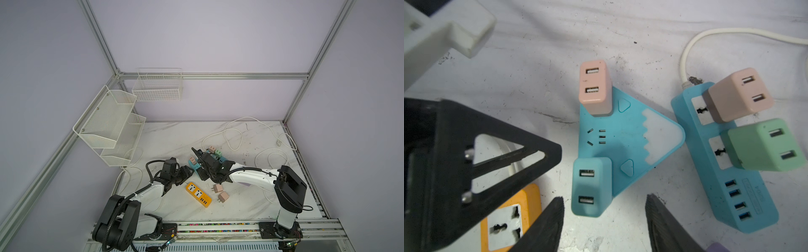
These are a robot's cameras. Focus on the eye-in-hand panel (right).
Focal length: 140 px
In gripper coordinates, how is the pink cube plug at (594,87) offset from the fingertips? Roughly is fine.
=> Approximately 1 cm to the left, 6 cm up and 7 cm forward.
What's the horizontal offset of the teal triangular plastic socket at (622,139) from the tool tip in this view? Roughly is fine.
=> Around 2 cm to the right.
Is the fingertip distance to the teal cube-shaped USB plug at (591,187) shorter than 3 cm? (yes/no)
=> yes
